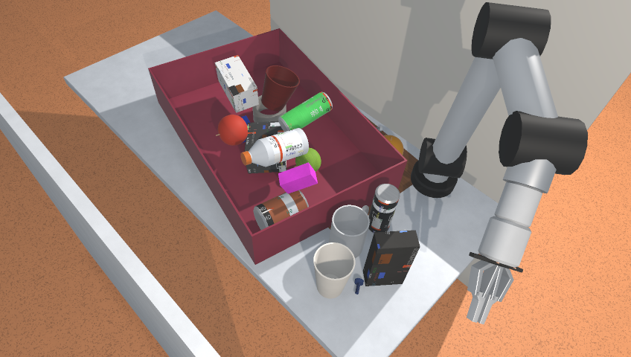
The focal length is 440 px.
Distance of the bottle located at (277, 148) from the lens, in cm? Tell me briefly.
The bottle located at (277, 148) lies at roughly 99.0 cm from the camera.
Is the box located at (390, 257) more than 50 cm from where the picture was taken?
Yes
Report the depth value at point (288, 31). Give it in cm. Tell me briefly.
Along the camera's viewing axis, point (288, 31) is 177.9 cm out.
